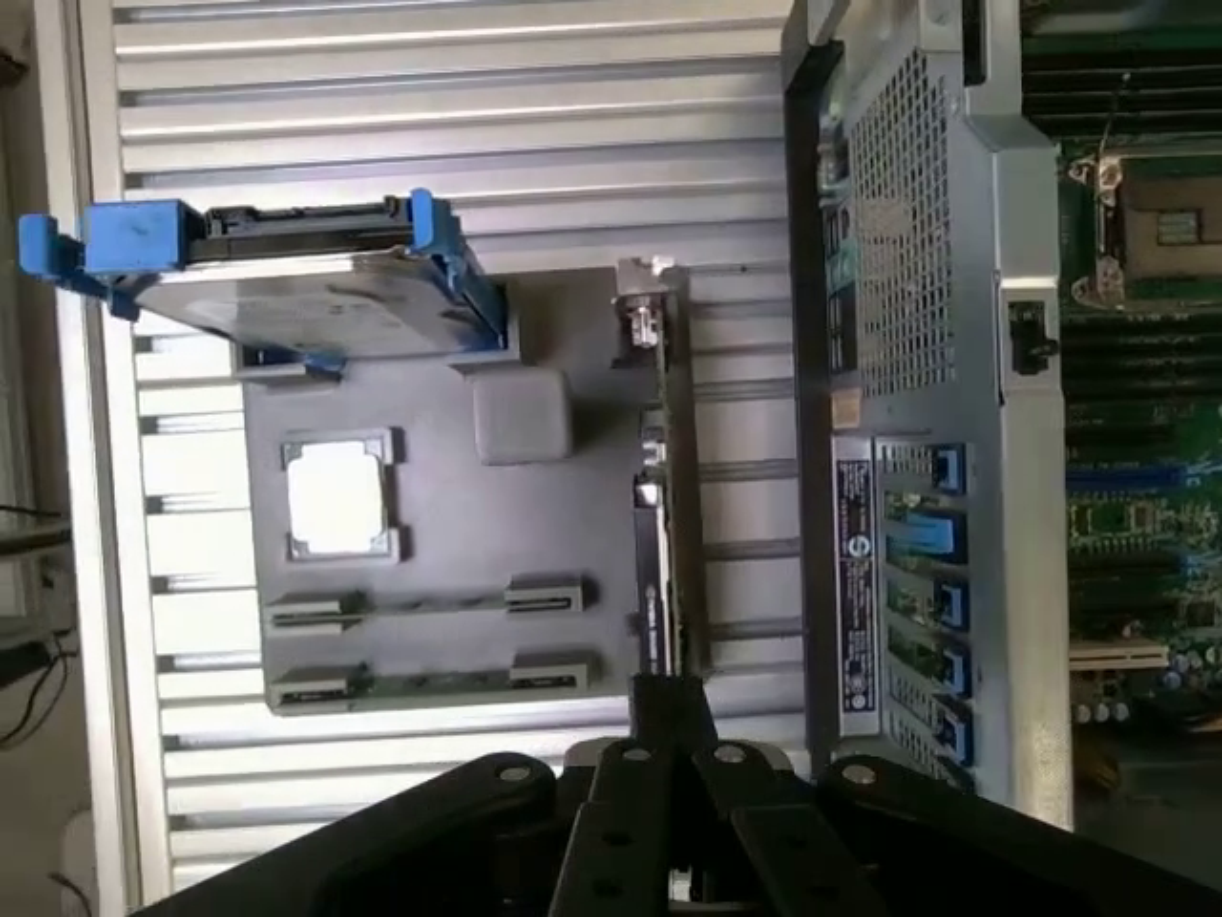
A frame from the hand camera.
(1) Which has more distance from the camera: the processor chip at x=340, y=501 or the taller green expansion card at x=659, y=497?
Solution: processor chip
(2) How far should the jaws open to grab the processor chip at x=340, y=501? (Unit: cm)
Solution: 4.8
(3) Length of the straight line joining the taller green expansion card at x=659, y=497 and the processor chip at x=340, y=501? (Unit: cm)
Solution: 15.6
